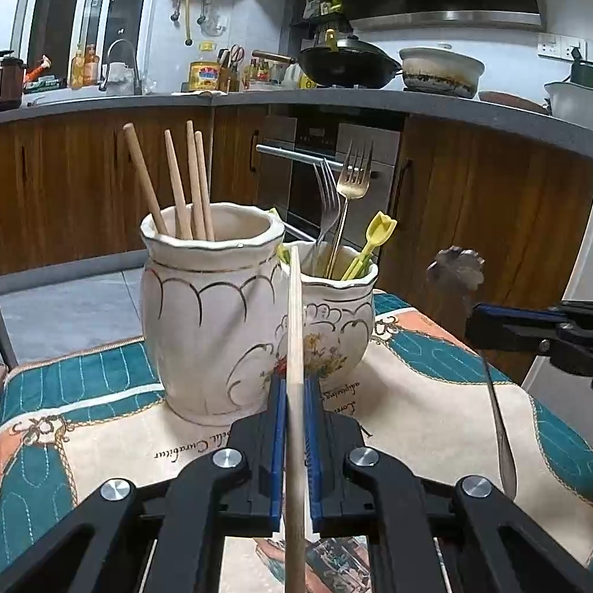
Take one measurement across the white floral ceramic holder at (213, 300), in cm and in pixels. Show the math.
True span ≈ 15.0 cm
Opposite edges: (213, 204), (216, 425)
Span in pixels = √((216 - 213)² + (425 - 204)²) = 221 px
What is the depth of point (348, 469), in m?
0.076
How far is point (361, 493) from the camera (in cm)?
7.1
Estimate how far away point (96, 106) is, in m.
1.107
